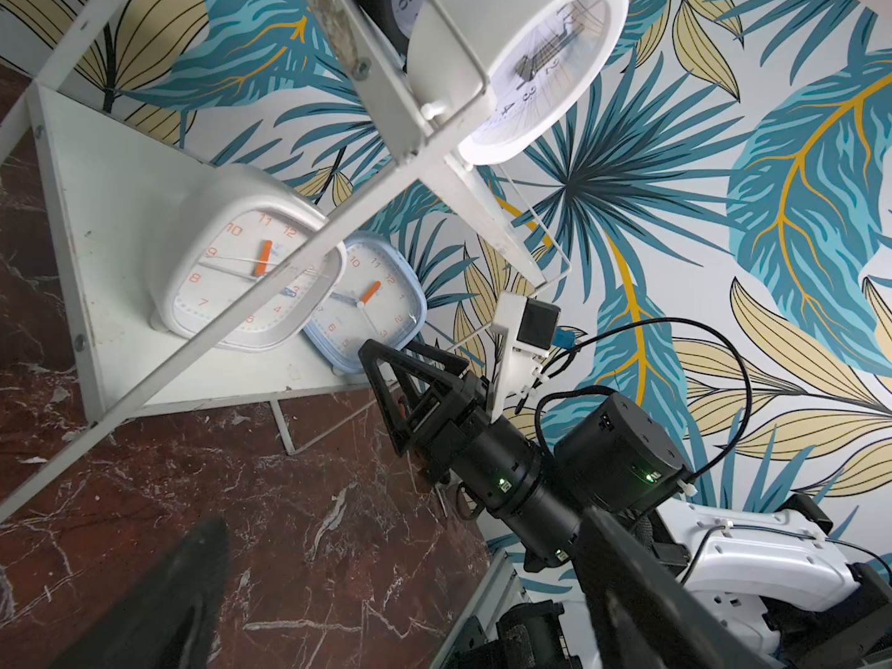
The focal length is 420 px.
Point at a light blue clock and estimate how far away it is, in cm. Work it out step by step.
Position in the image: (376, 307)
Edge pixels: (342, 371), (398, 252)
Size in the image = sqrt((398 - 342)^2 + (371 - 252)^2) = 132 px
True size: about 10.3 cm
Distance from the camera = focal length * true size / size in the image = 420 * 10.3 / 132 = 32.8 cm
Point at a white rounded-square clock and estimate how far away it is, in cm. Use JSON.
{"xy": [242, 221], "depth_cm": 21.1}
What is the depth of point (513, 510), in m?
0.303
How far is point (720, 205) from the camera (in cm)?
69.9
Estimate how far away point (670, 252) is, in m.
0.723
